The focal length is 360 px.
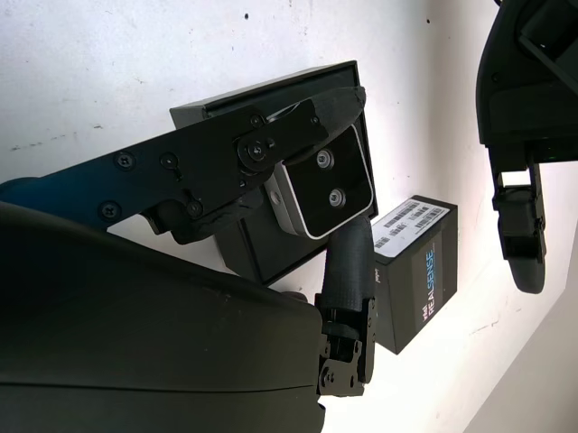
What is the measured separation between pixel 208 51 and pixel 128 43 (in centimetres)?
3.3

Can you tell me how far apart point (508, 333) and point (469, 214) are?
234mm

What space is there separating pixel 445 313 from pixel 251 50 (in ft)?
0.968

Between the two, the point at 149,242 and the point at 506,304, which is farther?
the point at 506,304

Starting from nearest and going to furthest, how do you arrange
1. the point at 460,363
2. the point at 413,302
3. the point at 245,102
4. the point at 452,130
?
the point at 245,102
the point at 413,302
the point at 452,130
the point at 460,363

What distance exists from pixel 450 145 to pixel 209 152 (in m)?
0.253

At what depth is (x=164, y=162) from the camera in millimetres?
74

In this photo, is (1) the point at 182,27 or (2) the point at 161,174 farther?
(1) the point at 182,27

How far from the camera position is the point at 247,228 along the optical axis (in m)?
0.142

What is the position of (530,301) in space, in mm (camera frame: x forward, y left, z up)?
(484, -322, -117)

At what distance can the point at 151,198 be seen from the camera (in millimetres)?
73

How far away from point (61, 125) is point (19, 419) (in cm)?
11.3

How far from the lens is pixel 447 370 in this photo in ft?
1.216

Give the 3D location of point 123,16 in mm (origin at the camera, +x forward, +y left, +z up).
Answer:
(134, 66, 76)

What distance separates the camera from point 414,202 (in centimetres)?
26.1

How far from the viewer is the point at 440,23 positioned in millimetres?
245

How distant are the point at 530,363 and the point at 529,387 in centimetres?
4.9

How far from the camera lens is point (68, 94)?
0.423 feet

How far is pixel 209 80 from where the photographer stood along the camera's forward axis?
0.520ft

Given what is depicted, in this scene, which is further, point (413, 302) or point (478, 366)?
point (478, 366)

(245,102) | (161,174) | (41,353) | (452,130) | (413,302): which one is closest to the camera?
(41,353)

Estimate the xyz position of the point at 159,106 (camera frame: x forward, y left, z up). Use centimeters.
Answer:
(14.8, 5.8, 4.6)

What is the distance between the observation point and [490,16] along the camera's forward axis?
11.05 inches
